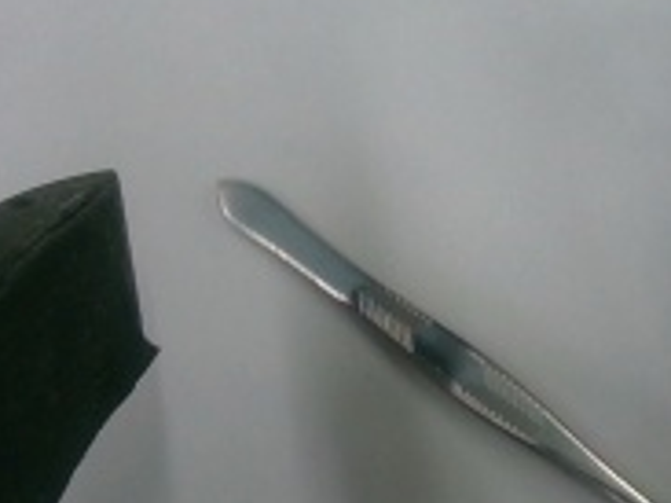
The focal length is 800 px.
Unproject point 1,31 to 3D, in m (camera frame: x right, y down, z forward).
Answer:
(-0.059, -0.040, 0.151)

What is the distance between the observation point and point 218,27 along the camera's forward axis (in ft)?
0.473

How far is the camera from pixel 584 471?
0.111 m

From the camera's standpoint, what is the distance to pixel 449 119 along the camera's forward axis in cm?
13.1

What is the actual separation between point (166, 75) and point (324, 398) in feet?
0.207

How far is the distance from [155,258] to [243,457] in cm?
3.5

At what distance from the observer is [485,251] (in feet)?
0.405

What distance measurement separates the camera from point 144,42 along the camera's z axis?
14.5 centimetres

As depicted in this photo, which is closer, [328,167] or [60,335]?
[60,335]

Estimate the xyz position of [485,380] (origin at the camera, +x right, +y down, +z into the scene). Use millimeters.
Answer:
(22, 19, 116)

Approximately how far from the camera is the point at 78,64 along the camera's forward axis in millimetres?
146

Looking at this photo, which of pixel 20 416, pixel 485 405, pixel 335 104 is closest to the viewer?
pixel 20 416

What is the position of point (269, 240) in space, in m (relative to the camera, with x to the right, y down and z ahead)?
(-0.010, -0.002, 0.129)

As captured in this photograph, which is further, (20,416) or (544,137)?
(544,137)

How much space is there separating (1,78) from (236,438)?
77mm

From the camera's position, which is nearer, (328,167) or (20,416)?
(20,416)

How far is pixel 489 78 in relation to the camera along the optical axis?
13.3 cm

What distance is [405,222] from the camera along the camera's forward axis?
0.127 meters

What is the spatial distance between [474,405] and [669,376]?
0.096ft

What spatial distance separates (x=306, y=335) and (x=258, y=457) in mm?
19

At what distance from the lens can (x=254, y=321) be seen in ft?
0.414

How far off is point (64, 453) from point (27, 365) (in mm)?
11

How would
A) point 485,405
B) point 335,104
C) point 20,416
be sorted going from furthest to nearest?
1. point 335,104
2. point 485,405
3. point 20,416
